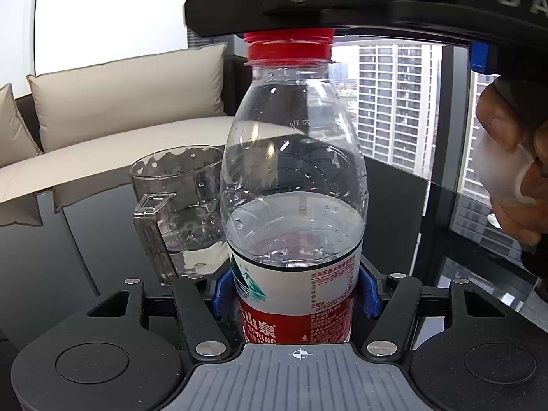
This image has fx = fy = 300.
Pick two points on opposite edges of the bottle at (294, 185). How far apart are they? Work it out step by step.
Actual size ~ 5.6 cm
Edges: (220, 188), (366, 184)
Size in pixels = sqrt((366 - 220)**2 + (188 - 184)**2) = 146 px
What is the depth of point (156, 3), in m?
1.290
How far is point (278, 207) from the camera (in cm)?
10.1
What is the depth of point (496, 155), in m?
0.120
